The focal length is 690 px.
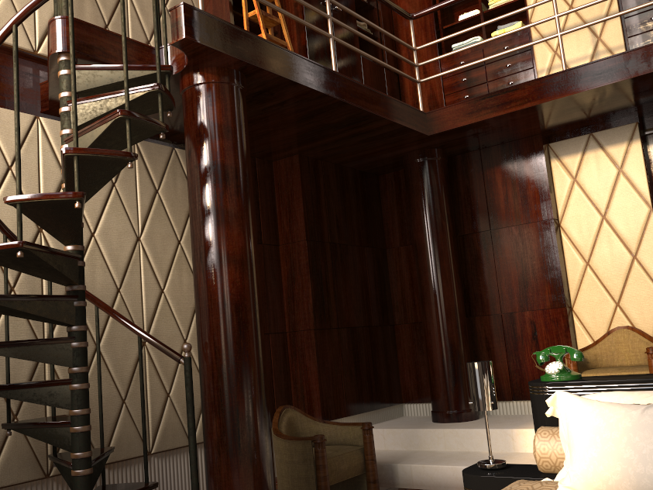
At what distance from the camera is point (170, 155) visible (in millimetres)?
4148

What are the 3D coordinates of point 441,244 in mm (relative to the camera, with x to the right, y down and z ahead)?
(810, -3, 4882)

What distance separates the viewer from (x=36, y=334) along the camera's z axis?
3256 mm

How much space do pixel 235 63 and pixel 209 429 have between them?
1.67 metres

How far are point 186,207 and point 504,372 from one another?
2510mm

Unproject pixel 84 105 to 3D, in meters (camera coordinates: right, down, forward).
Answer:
(-1.03, -0.59, 2.90)

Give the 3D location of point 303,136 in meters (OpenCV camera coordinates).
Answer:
(-0.15, -0.69, 4.41)

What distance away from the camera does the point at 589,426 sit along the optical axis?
6.12 feet

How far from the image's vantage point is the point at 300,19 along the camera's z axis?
12.1 feet

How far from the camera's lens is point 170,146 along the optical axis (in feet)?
14.0

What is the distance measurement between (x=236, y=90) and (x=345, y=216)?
6.64 ft

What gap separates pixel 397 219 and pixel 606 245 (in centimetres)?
157

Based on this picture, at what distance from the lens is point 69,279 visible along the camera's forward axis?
2748 millimetres

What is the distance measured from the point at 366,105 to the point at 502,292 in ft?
5.91

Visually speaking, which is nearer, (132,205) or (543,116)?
(132,205)

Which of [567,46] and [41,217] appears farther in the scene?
[567,46]

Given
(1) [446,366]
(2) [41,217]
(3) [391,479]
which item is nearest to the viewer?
(2) [41,217]

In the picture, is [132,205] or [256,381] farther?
[132,205]

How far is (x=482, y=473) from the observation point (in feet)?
8.27

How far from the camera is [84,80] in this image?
296cm

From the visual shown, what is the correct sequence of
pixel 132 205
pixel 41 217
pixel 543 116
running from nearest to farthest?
pixel 41 217 → pixel 132 205 → pixel 543 116

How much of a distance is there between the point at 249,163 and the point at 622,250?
270 centimetres

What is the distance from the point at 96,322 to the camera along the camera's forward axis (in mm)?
3229
